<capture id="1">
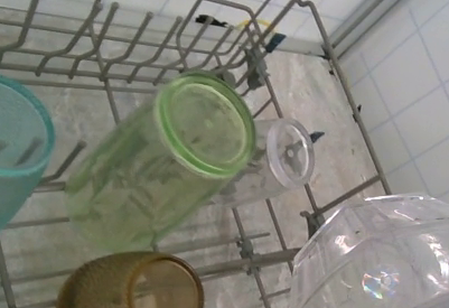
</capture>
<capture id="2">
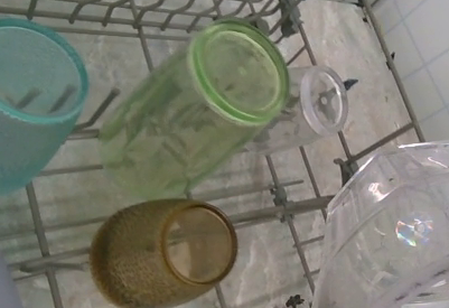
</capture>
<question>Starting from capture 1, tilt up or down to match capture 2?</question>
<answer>down</answer>
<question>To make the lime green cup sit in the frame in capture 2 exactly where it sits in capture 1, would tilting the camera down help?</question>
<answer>no</answer>
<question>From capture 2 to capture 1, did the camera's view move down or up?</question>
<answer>up</answer>
